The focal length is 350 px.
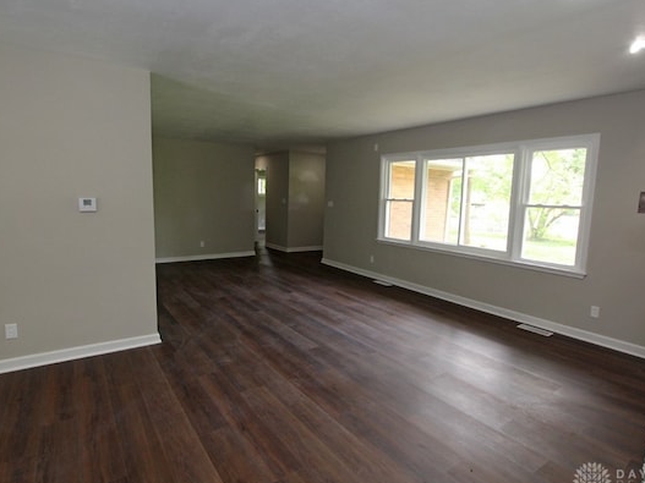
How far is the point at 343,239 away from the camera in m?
6.99

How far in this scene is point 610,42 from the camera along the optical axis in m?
2.29

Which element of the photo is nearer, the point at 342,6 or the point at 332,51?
the point at 342,6

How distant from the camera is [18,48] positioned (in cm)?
259

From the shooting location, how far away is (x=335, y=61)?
2747 millimetres

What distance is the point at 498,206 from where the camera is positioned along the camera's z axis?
177 inches

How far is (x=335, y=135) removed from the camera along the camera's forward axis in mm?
6203

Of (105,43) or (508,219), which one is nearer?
(105,43)

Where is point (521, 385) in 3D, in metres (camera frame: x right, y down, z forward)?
(1.56, 1.13, 2.81)

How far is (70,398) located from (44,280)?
1.00 metres

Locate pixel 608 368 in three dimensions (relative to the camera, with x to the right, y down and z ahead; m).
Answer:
(2.48, 1.10, 3.12)

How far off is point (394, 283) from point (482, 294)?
4.97ft

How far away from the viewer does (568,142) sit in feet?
12.3

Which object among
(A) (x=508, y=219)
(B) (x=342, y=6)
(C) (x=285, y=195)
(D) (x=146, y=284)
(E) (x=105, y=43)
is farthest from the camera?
(C) (x=285, y=195)

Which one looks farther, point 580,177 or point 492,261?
point 492,261

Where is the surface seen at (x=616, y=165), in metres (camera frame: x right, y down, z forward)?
(2.85, -0.74, 3.44)

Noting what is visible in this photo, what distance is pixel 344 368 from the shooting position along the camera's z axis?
3.00 metres

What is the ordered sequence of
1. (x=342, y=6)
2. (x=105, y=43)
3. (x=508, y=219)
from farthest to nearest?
(x=508, y=219), (x=105, y=43), (x=342, y=6)

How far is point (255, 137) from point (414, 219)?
333cm

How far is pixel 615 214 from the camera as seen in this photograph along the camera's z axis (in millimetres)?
3484

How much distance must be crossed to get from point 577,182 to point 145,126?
4.34 meters

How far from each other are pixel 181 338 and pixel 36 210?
166 centimetres

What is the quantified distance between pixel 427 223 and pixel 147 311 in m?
4.04
